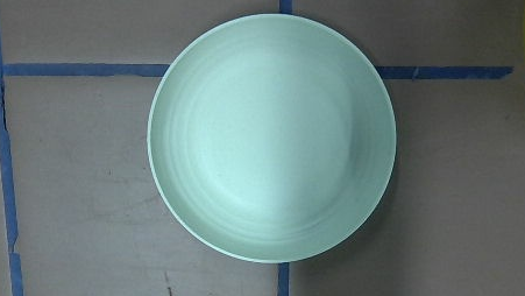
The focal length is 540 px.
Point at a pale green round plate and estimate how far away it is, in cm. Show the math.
Location: (271, 129)
Edge pixels: (148, 138), (395, 138)
Apparent span = 395 - 148 = 247 px
Actual span: about 19.8 cm
Depth = focal length * actual span / apparent span = 540 * 19.8 / 247 = 43.3 cm
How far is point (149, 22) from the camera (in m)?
0.440
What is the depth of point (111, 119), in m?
0.458
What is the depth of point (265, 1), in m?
0.435
